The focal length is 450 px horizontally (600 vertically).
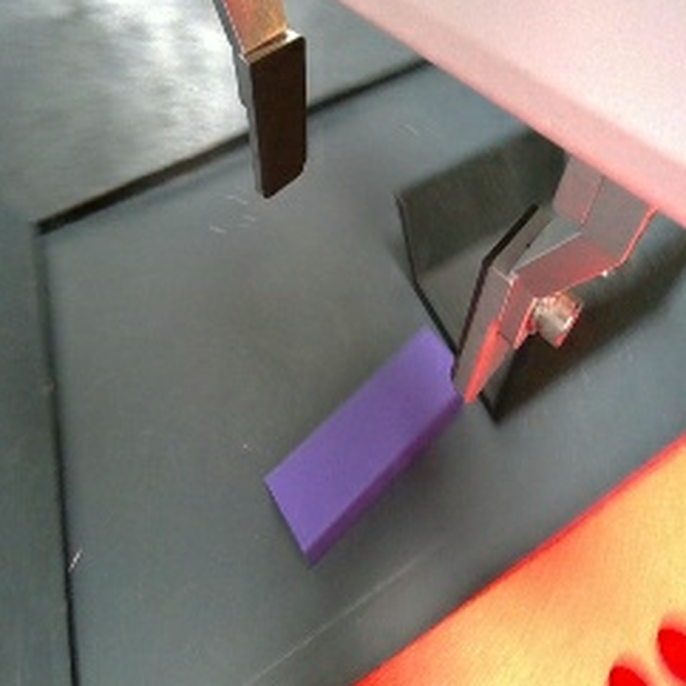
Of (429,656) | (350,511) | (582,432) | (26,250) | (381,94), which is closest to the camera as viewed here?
(429,656)

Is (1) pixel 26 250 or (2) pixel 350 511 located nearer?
(2) pixel 350 511

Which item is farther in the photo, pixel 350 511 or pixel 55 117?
pixel 55 117

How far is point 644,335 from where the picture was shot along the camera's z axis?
250mm

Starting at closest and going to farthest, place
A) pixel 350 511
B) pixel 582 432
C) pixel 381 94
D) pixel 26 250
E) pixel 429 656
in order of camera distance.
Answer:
pixel 429 656 < pixel 350 511 < pixel 582 432 < pixel 26 250 < pixel 381 94

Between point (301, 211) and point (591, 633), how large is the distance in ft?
0.771

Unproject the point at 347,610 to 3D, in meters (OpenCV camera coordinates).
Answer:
(0.002, 0.087, 0.191)

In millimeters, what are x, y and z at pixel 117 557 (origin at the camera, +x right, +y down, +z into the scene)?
(-104, 74, 202)

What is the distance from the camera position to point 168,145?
0.308 m

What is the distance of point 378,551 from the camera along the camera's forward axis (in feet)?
0.660

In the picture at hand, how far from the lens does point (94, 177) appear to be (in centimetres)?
29.6

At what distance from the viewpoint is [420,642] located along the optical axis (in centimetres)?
14.0

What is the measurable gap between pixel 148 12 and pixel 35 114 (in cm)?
9.0

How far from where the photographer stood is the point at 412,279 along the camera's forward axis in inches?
10.68

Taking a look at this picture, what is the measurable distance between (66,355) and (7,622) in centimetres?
11.7

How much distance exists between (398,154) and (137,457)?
0.229 metres

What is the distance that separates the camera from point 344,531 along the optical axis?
20.3 centimetres

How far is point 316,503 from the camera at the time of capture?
19.1 cm

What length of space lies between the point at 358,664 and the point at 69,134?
0.297m

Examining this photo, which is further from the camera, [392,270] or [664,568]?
[392,270]

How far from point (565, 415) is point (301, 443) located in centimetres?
13.6

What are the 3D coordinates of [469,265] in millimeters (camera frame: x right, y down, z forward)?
(75, -35, 266)

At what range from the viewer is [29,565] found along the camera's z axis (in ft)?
0.604
